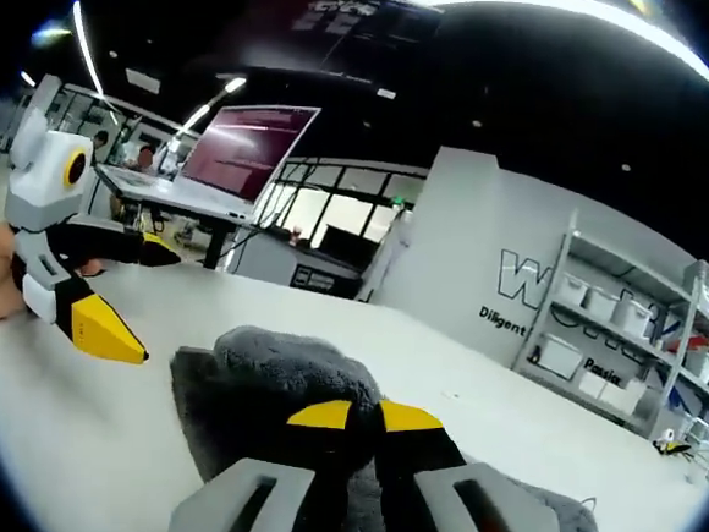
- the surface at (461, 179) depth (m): 2.60
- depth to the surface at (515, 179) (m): 2.30
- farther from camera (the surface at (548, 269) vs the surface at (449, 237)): surface at (449, 237)
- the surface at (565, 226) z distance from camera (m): 1.93
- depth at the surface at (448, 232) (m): 2.62
